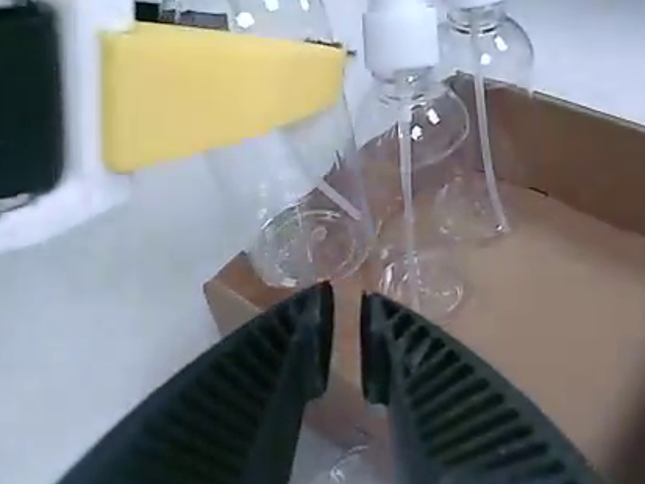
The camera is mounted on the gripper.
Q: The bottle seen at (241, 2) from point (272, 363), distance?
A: 9.1 cm
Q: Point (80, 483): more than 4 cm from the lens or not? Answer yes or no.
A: yes
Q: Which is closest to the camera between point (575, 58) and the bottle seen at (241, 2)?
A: the bottle seen at (241, 2)
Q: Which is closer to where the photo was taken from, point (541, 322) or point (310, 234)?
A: point (310, 234)
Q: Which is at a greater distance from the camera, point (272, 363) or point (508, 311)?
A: point (508, 311)
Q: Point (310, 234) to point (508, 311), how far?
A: 12.1 cm
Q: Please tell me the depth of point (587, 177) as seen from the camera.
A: 29.8 cm
